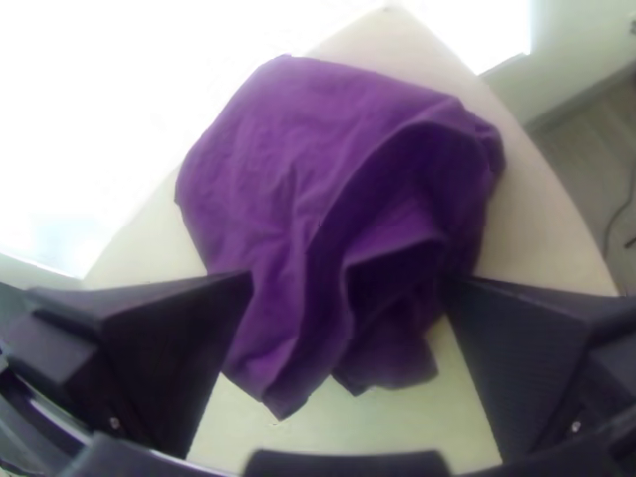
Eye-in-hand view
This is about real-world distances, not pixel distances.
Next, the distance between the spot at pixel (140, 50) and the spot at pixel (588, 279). ~663 millimeters
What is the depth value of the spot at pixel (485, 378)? ~74 millimeters
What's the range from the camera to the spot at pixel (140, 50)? ~394 millimeters
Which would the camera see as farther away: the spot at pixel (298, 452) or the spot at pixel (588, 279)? the spot at pixel (298, 452)
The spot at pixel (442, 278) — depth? ~102 millimeters
